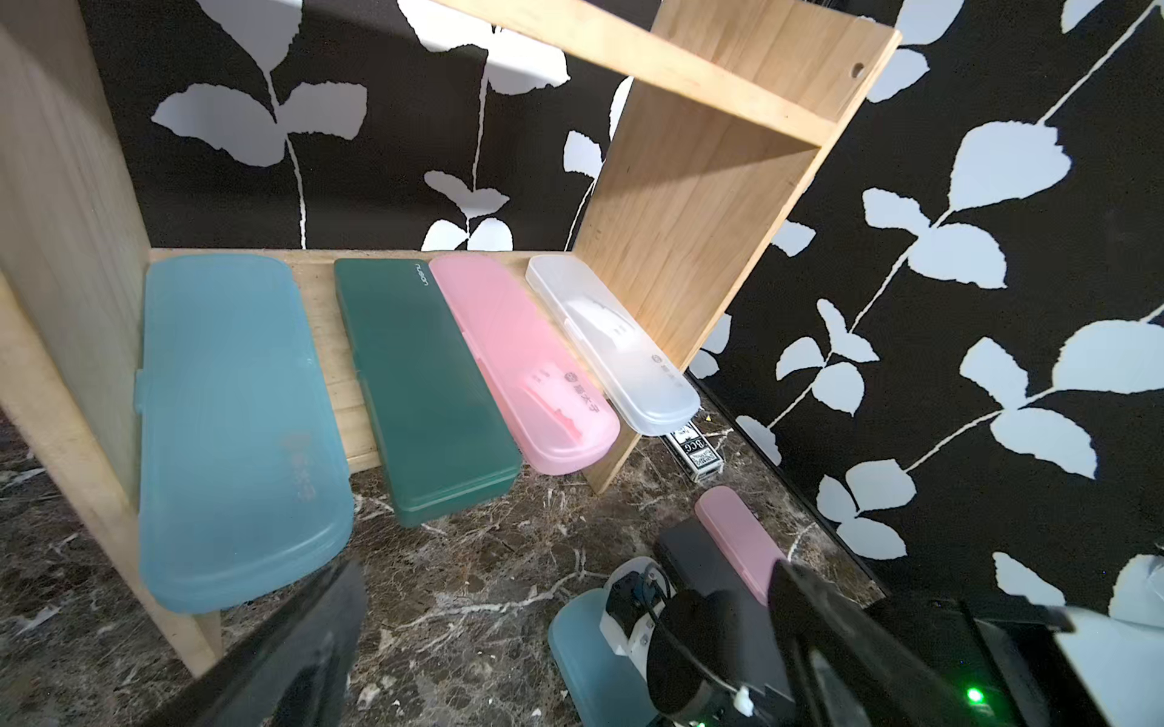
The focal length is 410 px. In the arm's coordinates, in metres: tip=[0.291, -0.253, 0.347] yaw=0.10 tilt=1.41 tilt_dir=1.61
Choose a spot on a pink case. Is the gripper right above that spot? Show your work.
Pink case: at (555, 410)
Where the gripper would land: (480, 719)
Gap right in the picture ≈ 0.022 m
Gap up in the picture ≈ 0.155 m
Picture right, in the arm's axes = (cos(yaw), sin(yaw)) = (cos(0.10), sin(0.10)) = (0.995, 0.100)
Picture up, in the arm's axes = (-sin(yaw), cos(yaw)) = (-0.100, 0.995)
Move = gap right · picture right + gap up · picture up = 0.022 · (0.995, 0.100) + 0.155 · (-0.100, 0.995) = (0.006, 0.156) m
Goal = tip + move = (0.291, -0.253) + (0.006, 0.156) = (0.297, -0.097) m
Distance to move = √(0.006² + 0.156²) = 0.156 m
Lined up (within 0.02 m)? 0.156 ≥ 0.02, so no
